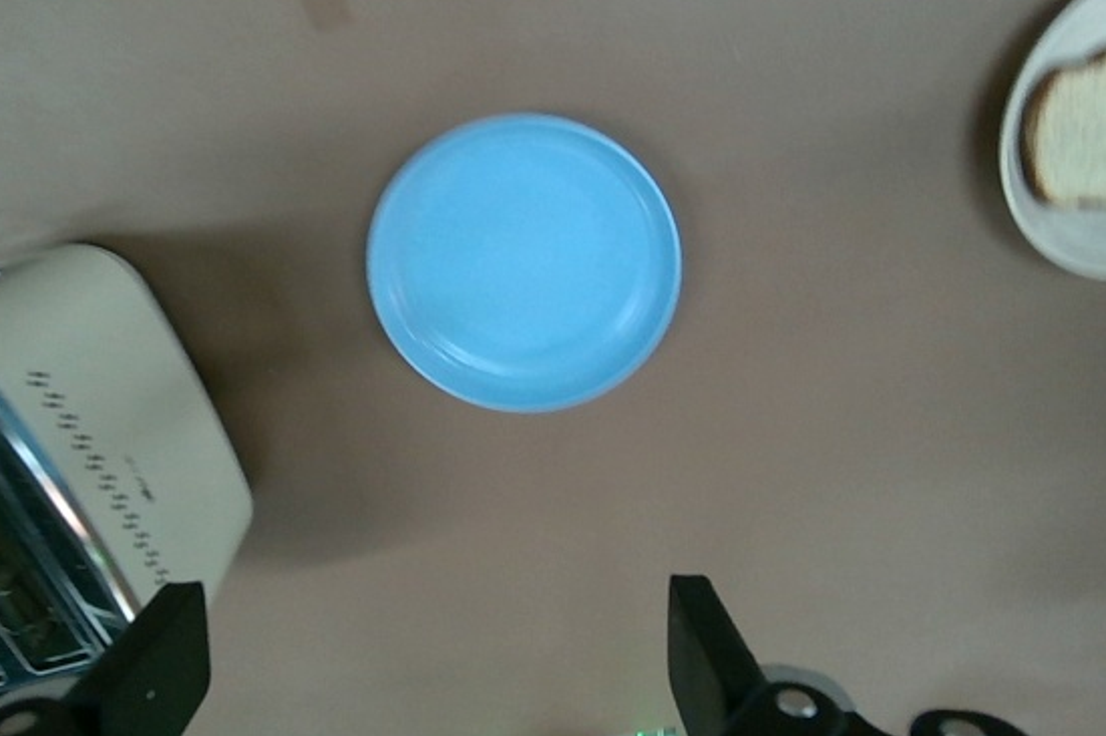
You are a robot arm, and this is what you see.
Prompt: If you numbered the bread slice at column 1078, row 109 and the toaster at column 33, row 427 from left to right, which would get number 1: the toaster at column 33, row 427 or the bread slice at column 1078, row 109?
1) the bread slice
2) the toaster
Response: 2

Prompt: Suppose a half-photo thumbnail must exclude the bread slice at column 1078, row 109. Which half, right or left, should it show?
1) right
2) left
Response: 2

